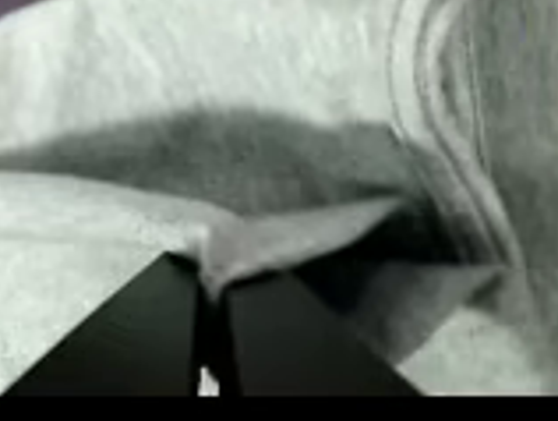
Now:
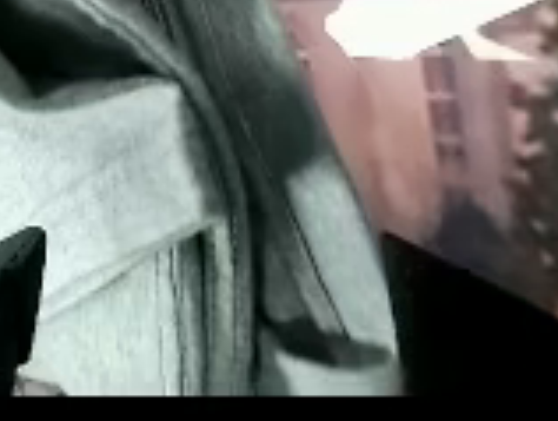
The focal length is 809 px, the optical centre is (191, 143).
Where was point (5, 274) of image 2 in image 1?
on the gripper
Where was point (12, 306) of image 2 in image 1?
on the gripper
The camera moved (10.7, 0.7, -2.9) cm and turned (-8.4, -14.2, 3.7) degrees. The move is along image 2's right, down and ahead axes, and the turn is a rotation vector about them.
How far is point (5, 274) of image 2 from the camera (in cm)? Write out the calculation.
Same point in image 1: it moves with the camera, so can't triangulate
Depth by eye ≈ 15.4 cm
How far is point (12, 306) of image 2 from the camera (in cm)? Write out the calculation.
Same point in image 1: it moves with the camera, so can't triangulate
Depth by eye ≈ 16.3 cm
